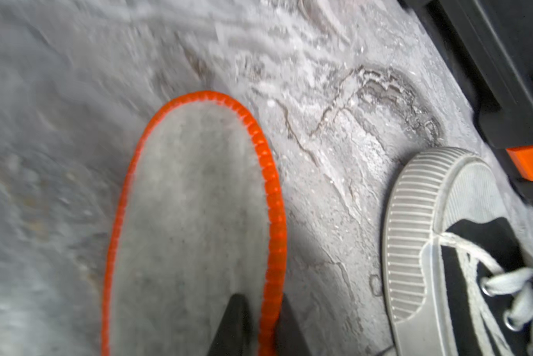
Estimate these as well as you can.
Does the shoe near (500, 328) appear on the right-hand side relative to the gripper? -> Yes
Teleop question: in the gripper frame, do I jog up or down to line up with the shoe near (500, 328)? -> Down
